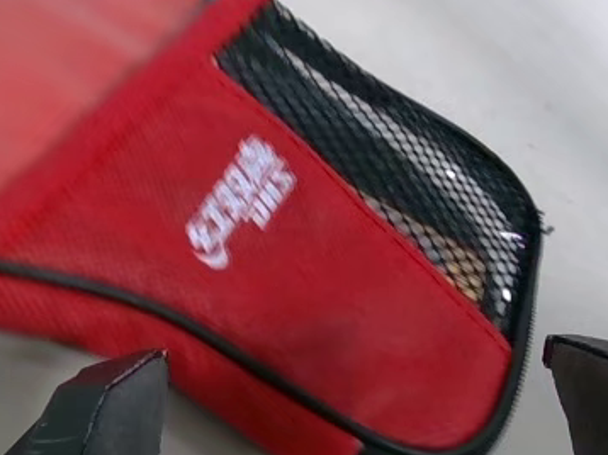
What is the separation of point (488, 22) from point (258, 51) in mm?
216

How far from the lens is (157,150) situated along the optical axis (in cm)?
15.1

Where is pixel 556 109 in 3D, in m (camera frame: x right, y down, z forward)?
(0.125, -0.058, 0.339)

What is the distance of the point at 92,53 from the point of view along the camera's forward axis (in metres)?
0.17

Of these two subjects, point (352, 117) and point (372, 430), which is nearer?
point (372, 430)

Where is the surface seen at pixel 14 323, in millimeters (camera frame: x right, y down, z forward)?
(-52, 17, 118)

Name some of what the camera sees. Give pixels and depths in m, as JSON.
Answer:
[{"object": "paddle", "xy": [456, 258], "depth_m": 0.181}]

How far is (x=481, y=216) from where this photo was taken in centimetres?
19.5

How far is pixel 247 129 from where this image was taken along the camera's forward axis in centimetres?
16.9

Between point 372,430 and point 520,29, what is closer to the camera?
point 372,430

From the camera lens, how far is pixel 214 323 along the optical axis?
5.14 inches

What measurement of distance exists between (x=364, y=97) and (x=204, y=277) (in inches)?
3.47

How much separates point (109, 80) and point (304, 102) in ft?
0.17

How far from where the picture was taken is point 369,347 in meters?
0.15

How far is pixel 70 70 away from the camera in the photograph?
0.16m

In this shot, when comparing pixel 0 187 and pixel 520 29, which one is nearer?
pixel 0 187

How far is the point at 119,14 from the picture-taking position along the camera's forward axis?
184mm

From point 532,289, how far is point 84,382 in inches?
5.43
